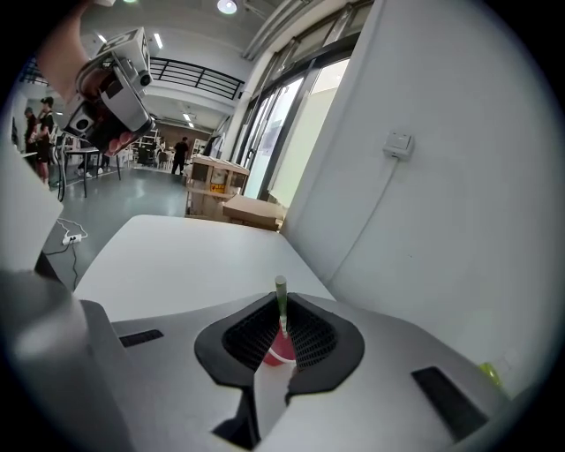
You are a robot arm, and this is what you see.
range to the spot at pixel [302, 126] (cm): 114
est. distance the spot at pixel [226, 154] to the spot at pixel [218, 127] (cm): 155
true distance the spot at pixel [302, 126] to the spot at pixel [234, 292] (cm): 147
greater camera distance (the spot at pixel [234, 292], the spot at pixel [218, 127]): spot at pixel [218, 127]
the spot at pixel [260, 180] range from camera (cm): 162
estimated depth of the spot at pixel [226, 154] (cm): 292
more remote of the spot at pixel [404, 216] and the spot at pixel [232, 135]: spot at pixel [232, 135]
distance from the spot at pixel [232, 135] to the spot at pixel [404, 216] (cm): 372
